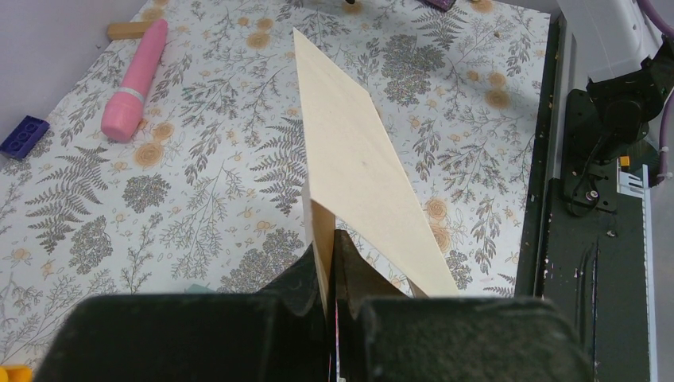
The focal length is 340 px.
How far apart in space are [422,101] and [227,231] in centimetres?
34.6

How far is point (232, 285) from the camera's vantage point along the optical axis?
0.412 m

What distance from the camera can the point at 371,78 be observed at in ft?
1.798

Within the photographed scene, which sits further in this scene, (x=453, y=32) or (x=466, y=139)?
(x=453, y=32)

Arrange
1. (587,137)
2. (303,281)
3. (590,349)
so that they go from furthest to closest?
(587,137)
(590,349)
(303,281)

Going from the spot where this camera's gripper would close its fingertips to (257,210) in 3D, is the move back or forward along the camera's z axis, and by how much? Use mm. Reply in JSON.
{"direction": "forward", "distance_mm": 303}

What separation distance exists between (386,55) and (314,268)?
0.544 metres

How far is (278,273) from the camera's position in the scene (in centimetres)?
41.9

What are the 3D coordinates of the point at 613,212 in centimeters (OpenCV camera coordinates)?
(36.8, 2.4, 45.1)

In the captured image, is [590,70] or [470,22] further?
[470,22]

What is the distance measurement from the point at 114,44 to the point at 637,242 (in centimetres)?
83.8

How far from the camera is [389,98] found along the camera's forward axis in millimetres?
532

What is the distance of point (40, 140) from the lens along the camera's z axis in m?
0.492

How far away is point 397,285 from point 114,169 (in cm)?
41.8

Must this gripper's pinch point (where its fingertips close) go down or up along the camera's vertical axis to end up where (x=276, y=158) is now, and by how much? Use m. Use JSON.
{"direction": "up", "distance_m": 0.069}

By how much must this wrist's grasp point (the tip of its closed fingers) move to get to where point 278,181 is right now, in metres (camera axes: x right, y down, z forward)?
(-0.080, -0.037, 0.322)

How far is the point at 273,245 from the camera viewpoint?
433mm

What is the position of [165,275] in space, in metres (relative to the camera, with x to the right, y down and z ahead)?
(-0.212, 0.099, 0.415)

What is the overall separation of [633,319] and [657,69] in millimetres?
284

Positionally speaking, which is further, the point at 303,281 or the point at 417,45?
the point at 417,45

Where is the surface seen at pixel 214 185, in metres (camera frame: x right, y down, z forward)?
(-0.170, -0.012, 0.466)

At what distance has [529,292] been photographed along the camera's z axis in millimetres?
416

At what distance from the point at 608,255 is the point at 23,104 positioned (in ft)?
2.697

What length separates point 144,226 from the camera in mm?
441

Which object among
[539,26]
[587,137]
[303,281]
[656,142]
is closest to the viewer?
[303,281]

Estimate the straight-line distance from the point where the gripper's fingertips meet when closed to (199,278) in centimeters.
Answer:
32.5

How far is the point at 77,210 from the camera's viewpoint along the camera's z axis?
44.8 cm
